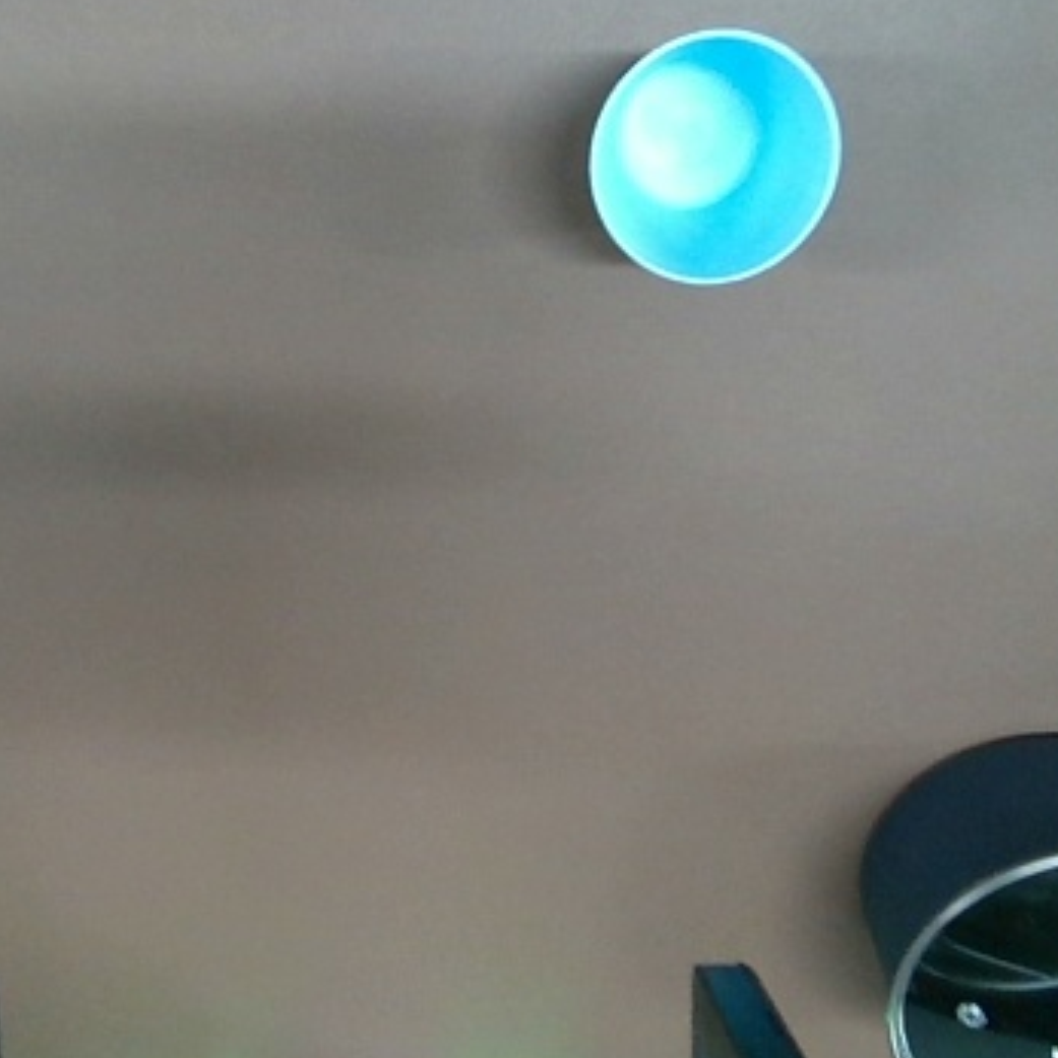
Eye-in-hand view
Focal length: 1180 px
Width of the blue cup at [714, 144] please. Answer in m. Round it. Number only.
0.08
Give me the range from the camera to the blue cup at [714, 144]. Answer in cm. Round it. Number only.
44
